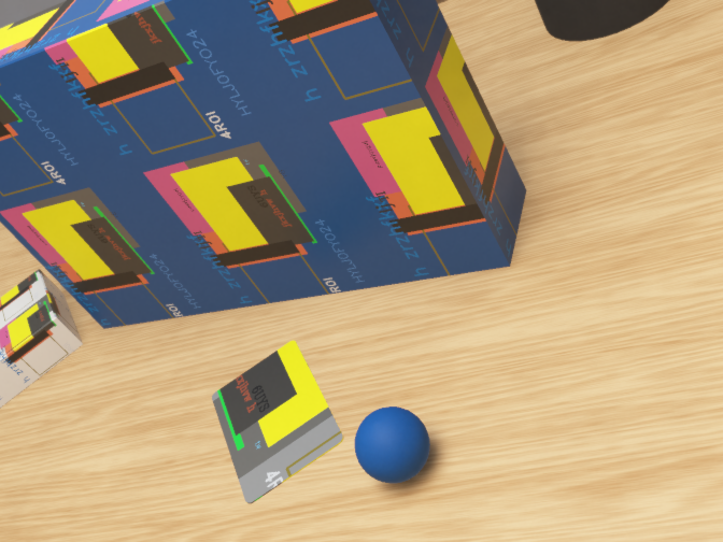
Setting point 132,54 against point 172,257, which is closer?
point 132,54

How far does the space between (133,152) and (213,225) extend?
57mm

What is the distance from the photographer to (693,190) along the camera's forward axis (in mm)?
419

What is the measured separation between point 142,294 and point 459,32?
0.291m

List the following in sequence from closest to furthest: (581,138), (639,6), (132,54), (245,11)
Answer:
(245,11)
(132,54)
(581,138)
(639,6)

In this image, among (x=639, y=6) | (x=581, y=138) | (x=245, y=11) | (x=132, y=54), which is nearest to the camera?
(x=245, y=11)

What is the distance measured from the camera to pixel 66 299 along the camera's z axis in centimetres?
63.8

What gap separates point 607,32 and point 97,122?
12.04 inches

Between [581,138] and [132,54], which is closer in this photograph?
[132,54]

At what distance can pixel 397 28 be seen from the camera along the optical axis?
37.0 cm

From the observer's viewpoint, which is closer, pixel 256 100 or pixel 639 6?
pixel 256 100

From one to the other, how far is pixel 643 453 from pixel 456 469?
0.249 feet

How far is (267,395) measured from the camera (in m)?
0.458

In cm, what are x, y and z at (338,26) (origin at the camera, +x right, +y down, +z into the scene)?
(-0.9, -9.9, 36.5)

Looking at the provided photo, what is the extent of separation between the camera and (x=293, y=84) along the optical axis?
39.3cm

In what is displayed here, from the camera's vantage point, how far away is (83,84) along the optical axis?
42.7cm

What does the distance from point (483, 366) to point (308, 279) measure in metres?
0.126

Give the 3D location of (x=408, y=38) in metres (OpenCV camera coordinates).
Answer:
(0.020, -0.098, 0.377)

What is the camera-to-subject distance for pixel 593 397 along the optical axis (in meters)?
0.363

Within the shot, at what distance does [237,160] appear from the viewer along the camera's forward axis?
1.433 ft

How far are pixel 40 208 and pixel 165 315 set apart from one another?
0.324 ft

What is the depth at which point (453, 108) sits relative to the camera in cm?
40.8

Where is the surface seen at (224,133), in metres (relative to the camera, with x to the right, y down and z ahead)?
(-0.065, -0.065, 0.426)
